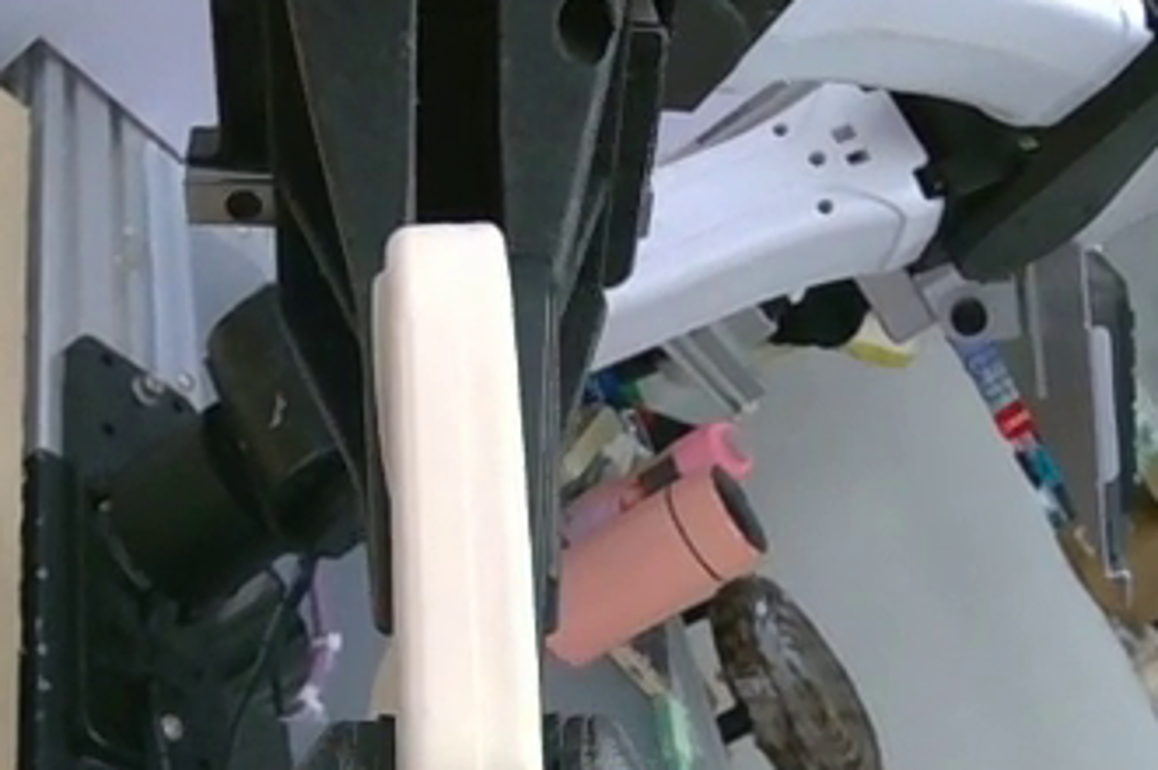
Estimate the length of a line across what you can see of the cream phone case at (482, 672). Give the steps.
Physical size ≈ 1.3 cm
Opposite edges: (385, 676), (536, 671)
Size in pixels = sqrt((536 - 385)^2 + (676 - 671)^2) = 151 px
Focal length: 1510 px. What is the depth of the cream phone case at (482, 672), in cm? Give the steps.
Depth = focal length * physical size / size in pixels = 1510 * 1.3 / 151 = 13.0 cm
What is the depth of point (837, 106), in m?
0.53
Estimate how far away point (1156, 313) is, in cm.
331.2
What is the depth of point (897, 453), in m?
3.10
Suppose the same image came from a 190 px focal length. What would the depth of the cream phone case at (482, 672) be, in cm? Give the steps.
Depth = focal length * physical size / size in pixels = 190 * 1.3 / 151 = 1.6 cm
